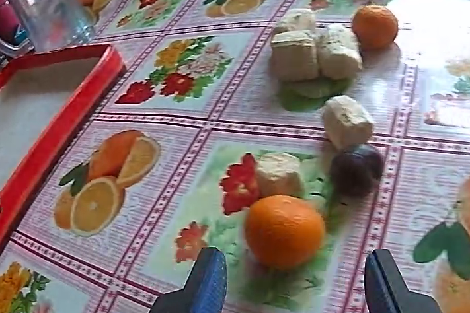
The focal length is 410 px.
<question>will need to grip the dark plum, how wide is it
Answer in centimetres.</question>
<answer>about 2.7 centimeters</answer>
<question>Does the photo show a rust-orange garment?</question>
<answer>nope</answer>
